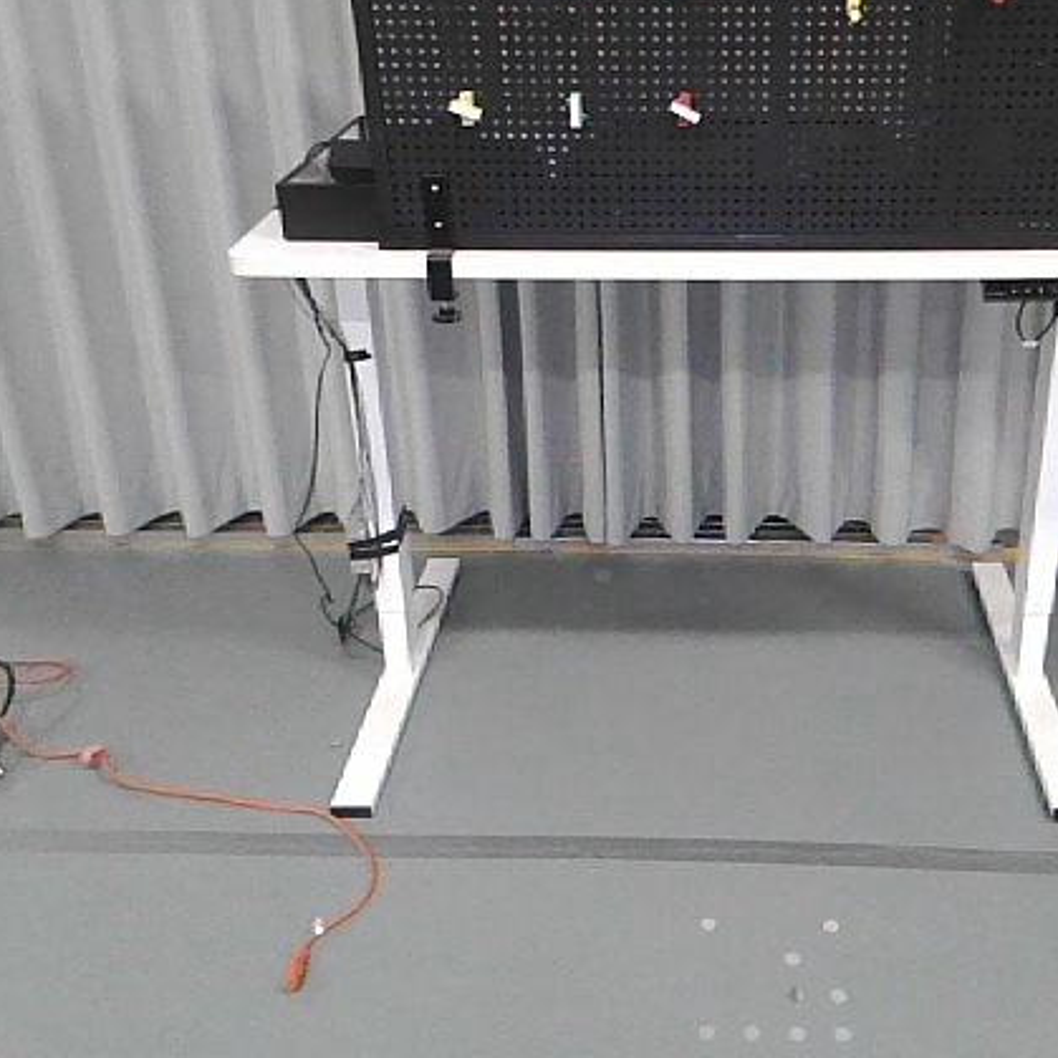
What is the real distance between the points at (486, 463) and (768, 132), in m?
1.21
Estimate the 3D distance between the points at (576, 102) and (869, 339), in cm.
101.6
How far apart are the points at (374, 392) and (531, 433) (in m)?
0.54
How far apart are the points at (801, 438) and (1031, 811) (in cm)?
82.2
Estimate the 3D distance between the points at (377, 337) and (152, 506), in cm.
99.6
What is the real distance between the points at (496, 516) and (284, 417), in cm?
44.8
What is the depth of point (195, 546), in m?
2.59
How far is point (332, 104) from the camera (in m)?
2.20
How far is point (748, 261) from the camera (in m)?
1.51
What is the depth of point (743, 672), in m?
2.14
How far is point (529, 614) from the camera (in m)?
2.32
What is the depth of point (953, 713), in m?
2.05
